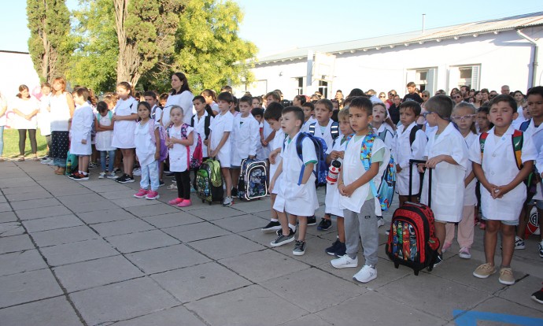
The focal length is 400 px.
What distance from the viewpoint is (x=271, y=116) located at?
211 inches

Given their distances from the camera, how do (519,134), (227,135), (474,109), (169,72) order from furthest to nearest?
(169,72), (227,135), (474,109), (519,134)

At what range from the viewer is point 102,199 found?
276 inches

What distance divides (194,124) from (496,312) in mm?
5515

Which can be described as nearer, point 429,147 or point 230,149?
point 429,147

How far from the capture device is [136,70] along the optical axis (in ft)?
60.6

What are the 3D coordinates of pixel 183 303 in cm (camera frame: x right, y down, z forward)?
(-72, 116, 334)

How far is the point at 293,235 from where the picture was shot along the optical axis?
4949 millimetres

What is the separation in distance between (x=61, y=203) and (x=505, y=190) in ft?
21.0

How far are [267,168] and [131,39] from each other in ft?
44.6

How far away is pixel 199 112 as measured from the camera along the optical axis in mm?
7223

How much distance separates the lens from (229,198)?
22.4 feet

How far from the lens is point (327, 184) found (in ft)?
15.7

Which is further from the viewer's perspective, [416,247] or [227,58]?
[227,58]

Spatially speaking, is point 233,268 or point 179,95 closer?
point 233,268

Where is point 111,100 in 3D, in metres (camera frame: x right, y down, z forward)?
(-3.94, -1.54, 9.97)

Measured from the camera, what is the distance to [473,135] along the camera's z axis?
4.83 metres

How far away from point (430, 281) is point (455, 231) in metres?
2.00

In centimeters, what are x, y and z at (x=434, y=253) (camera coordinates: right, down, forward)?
(160, 89, 396)

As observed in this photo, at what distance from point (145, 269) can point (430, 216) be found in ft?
9.35

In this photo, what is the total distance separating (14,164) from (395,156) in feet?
32.2

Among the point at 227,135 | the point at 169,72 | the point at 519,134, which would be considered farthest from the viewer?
the point at 169,72

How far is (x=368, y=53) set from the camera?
63.2 feet
